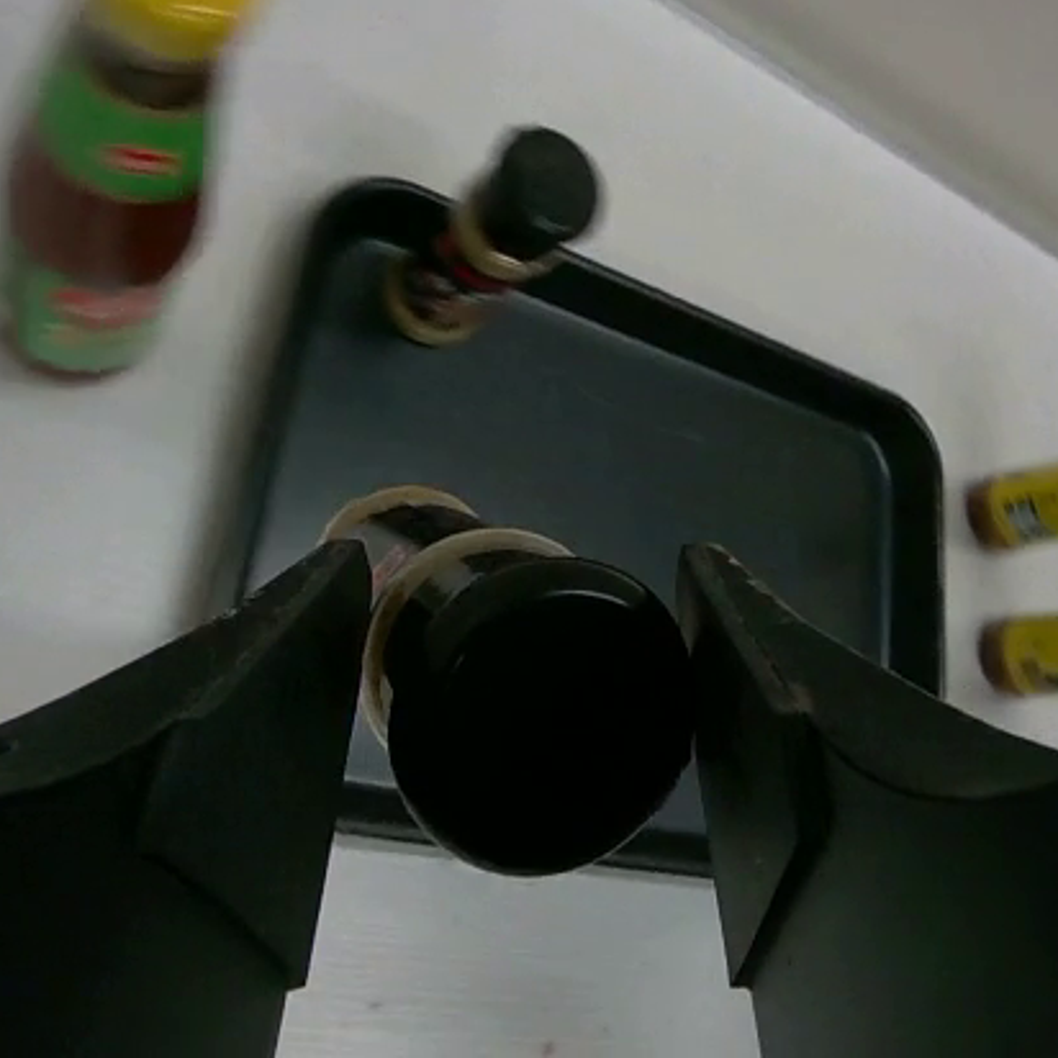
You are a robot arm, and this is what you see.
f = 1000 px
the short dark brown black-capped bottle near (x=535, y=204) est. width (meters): 0.035
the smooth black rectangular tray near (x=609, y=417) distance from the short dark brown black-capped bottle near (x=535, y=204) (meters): 0.143
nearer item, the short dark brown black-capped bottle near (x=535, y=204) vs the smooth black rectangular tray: short dark brown black-capped bottle
